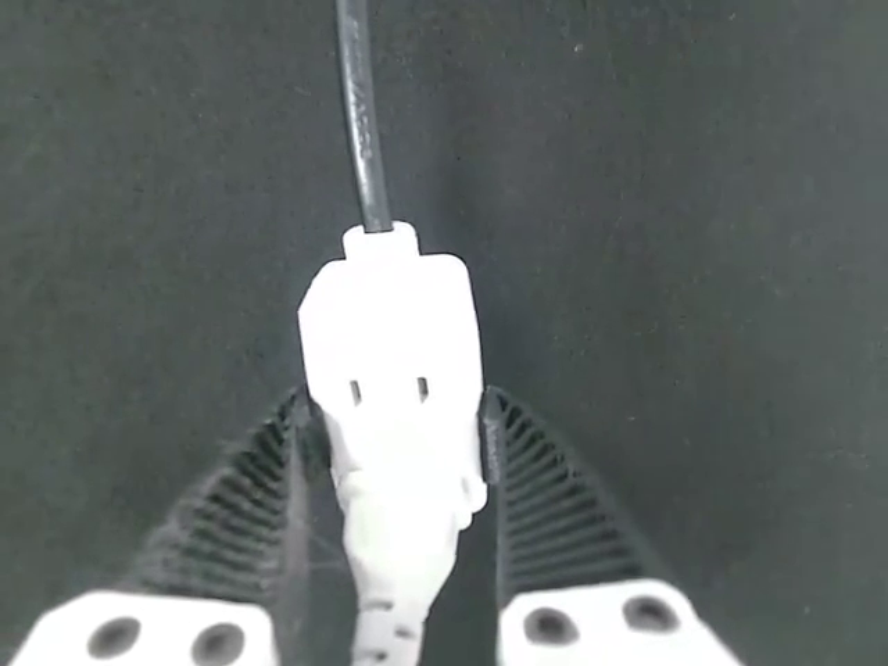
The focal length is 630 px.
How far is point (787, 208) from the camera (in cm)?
17.8
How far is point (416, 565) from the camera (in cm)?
11.7
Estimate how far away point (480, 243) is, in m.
0.160
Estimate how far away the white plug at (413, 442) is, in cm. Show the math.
True span: about 2.9 cm
Edges: (332, 453), (478, 434)
Span in pixels = sqrt((478 - 332)^2 + (453 - 434)^2) = 147 px
Distance = focal length * true span / span in pixels = 630 * 2.9 / 147 = 12.4 cm
